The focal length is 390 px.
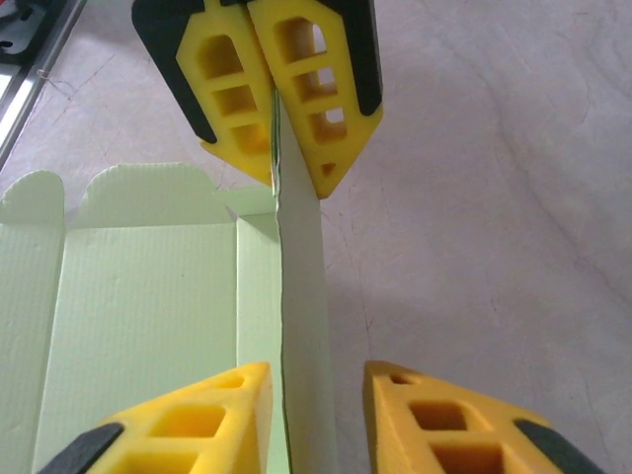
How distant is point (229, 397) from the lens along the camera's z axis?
2.87 inches

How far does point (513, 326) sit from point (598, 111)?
0.203 m

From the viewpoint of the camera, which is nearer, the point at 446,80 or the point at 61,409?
the point at 61,409

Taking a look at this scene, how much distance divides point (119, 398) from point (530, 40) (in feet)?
1.361

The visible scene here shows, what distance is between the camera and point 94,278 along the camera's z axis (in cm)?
23.3

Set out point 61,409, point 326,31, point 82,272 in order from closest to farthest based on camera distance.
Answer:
1. point 326,31
2. point 61,409
3. point 82,272

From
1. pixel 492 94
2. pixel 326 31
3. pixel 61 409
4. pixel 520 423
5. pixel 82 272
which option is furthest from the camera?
pixel 492 94

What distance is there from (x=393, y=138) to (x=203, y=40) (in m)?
0.215

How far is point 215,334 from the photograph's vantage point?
224 mm

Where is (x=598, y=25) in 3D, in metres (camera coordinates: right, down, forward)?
(0.261, -0.194, 0.350)

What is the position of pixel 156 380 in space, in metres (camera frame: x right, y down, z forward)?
(-0.085, 0.078, 0.212)

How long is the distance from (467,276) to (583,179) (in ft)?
0.409

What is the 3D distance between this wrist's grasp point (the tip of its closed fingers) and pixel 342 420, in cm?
13.2

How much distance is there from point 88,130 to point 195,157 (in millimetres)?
82

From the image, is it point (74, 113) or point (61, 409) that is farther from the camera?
point (74, 113)

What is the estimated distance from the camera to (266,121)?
4.20 inches

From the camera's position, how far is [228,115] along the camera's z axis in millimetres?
106

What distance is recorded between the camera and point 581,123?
30.1 centimetres

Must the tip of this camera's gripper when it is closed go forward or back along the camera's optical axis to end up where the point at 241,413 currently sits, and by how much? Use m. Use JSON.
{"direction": "back", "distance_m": 0.026}

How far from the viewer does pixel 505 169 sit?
11.04 inches

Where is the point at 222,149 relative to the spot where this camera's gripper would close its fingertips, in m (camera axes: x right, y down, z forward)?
(-0.028, -0.061, 0.022)

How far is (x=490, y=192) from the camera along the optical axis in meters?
0.272

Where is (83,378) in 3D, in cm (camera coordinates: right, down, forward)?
(-12.5, 7.7, 21.0)

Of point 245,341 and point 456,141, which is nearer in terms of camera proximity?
point 245,341

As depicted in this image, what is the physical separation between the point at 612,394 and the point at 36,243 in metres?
0.356

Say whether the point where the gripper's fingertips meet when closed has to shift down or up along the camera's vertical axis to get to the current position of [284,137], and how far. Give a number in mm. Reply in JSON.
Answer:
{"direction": "up", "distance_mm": 61}

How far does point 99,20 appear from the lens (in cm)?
32.4
